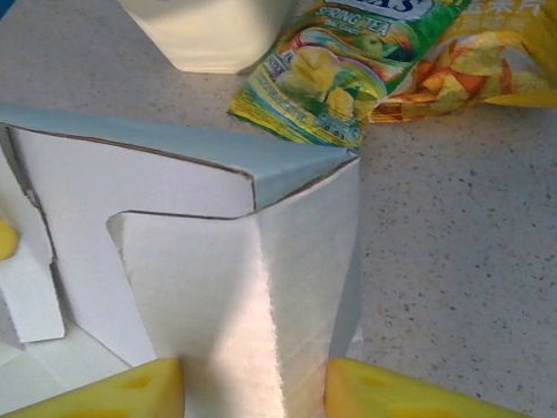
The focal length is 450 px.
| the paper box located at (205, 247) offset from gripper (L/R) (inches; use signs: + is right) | -0.3 |
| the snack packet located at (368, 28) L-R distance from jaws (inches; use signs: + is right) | +3.5 |
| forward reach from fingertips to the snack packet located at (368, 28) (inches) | 11.5 |
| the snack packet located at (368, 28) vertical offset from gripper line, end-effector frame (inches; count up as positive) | +1.9 |
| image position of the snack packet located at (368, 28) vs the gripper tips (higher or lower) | higher |
